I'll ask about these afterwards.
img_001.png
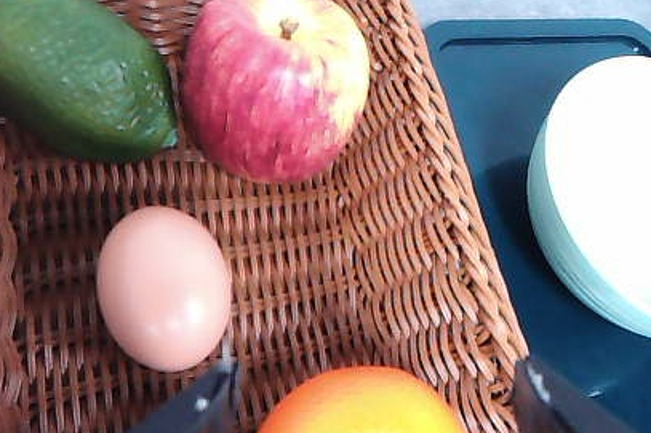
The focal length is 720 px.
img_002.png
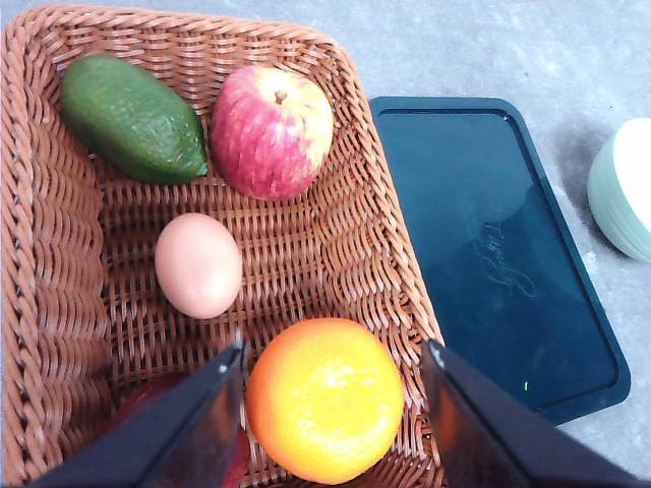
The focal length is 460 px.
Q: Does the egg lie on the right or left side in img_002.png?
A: Left.
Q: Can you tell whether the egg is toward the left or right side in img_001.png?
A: Left.
